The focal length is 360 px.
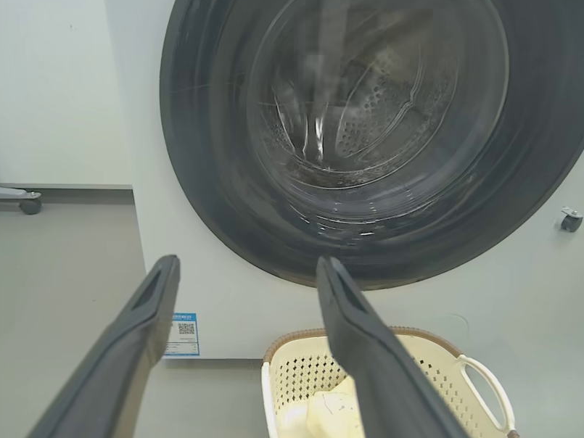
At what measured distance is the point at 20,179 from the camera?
3.366 ft

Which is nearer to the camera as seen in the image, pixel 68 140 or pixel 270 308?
pixel 270 308

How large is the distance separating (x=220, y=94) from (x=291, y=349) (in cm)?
36.8

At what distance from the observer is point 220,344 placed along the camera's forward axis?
1.930 feet

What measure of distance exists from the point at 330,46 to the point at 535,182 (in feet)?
0.94

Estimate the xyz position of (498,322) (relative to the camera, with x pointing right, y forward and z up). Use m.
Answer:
(0.340, 0.630, -0.171)

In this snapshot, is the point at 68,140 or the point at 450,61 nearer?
the point at 450,61

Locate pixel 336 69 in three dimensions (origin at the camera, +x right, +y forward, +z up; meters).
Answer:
(0.053, 0.435, 0.180)

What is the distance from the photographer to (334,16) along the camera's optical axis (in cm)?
39.2

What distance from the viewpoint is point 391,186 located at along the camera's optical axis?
1.675ft

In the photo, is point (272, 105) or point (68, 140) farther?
point (68, 140)

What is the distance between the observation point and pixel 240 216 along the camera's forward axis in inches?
17.40

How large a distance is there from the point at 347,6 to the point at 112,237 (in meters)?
0.85

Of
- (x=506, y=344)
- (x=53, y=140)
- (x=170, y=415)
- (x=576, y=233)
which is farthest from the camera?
(x=576, y=233)

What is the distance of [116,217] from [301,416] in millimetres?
824

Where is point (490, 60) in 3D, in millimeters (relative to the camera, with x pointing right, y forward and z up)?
(221, 419, 178)

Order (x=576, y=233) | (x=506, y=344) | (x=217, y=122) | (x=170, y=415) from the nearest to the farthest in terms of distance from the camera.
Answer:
(x=217, y=122) < (x=170, y=415) < (x=506, y=344) < (x=576, y=233)

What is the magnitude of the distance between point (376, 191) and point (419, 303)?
20.2 cm

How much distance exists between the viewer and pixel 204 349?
0.59m

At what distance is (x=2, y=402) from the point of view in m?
0.52

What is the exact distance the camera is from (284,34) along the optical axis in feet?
1.27

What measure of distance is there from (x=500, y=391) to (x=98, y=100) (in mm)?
1081

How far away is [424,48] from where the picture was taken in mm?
429
